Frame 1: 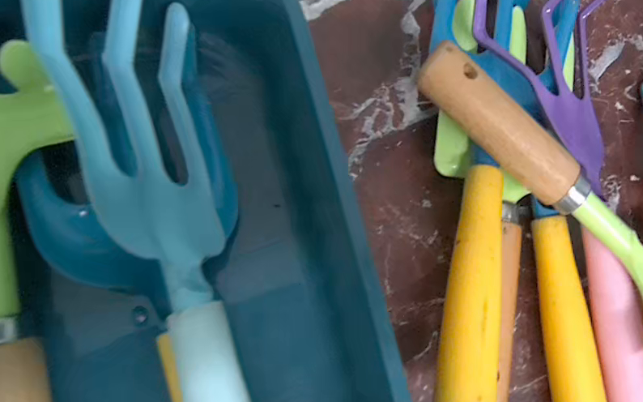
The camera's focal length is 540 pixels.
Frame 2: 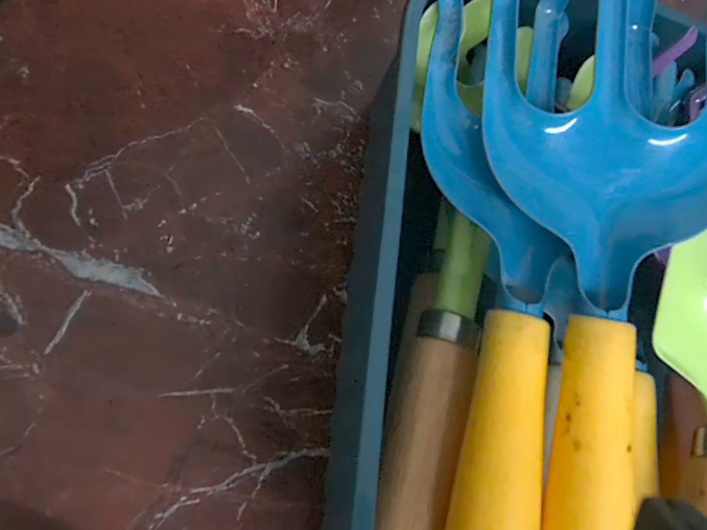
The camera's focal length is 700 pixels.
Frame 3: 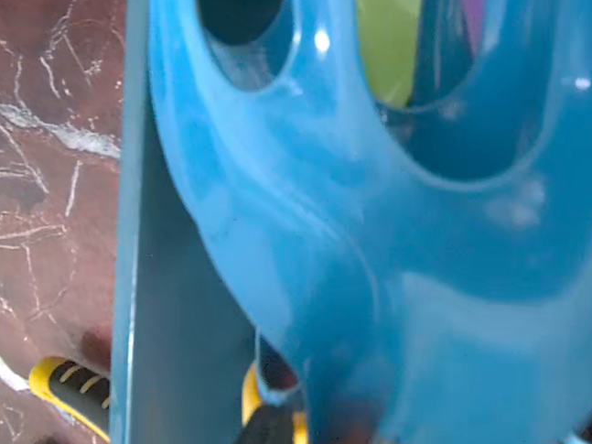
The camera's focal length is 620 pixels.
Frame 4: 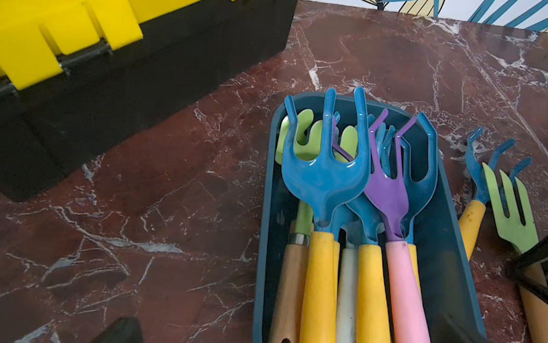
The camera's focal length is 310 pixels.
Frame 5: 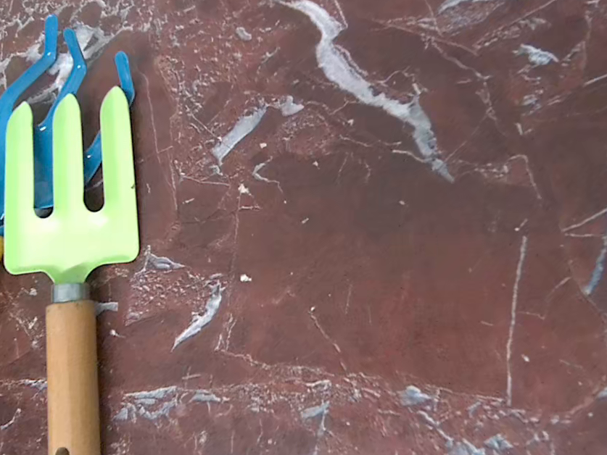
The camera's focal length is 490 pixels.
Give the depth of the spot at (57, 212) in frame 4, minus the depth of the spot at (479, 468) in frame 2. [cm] 7.2 cm
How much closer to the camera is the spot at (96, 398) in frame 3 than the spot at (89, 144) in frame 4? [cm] 4.3 cm
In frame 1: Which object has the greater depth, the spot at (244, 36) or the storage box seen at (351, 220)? the spot at (244, 36)
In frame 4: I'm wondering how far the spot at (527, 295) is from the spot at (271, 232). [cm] ~25.9 cm
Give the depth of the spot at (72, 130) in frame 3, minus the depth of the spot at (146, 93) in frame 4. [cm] -5.4 cm
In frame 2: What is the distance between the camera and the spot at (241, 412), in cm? ~24.0 cm
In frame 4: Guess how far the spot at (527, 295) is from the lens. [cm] ~29.8 cm
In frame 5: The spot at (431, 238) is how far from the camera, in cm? ~21.3 cm
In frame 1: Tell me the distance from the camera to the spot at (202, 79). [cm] ~25.8 cm
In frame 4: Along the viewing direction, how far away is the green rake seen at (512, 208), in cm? ~33.2 cm
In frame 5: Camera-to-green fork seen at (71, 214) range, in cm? ~24.5 cm
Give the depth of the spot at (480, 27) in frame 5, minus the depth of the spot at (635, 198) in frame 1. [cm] -5.5 cm
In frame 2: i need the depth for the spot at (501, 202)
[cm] ~21.5 cm
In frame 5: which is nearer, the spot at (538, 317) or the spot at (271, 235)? the spot at (538, 317)
